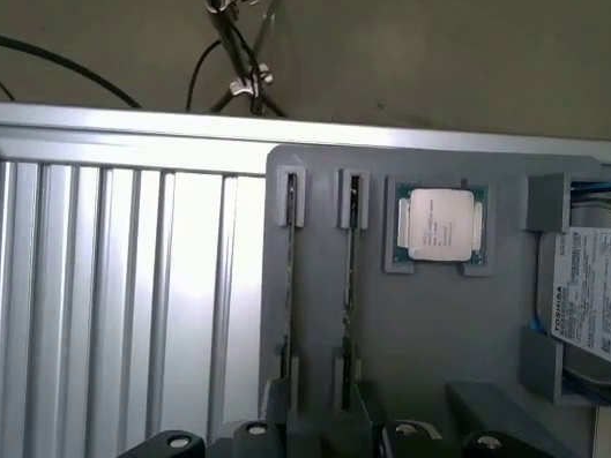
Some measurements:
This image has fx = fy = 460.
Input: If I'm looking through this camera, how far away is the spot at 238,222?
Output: Roughly 29 cm from the viewpoint.
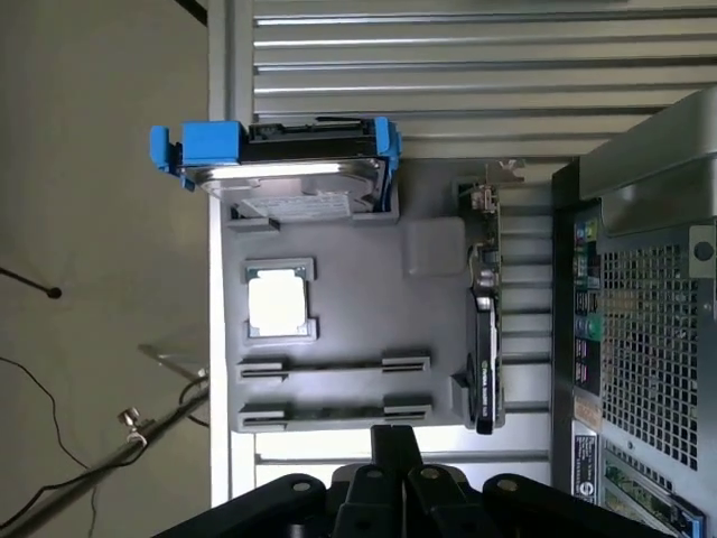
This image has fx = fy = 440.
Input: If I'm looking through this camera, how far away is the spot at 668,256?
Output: Roughly 23 cm from the viewpoint.
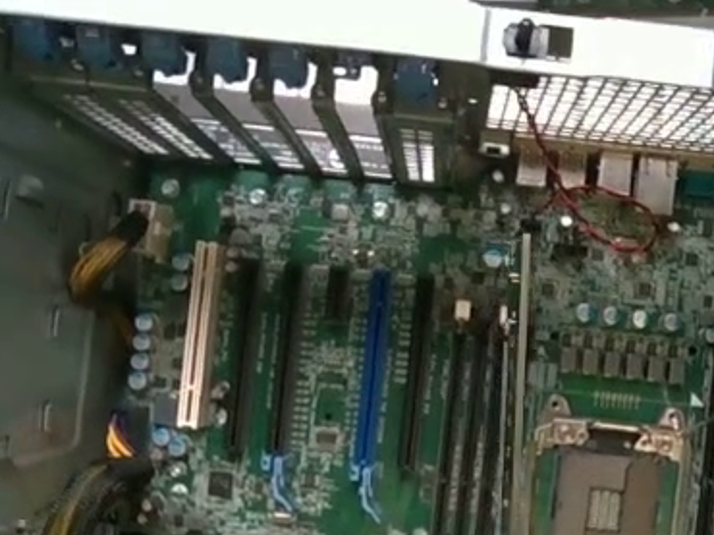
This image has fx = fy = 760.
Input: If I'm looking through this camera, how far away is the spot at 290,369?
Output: Roughly 36 cm from the viewpoint.
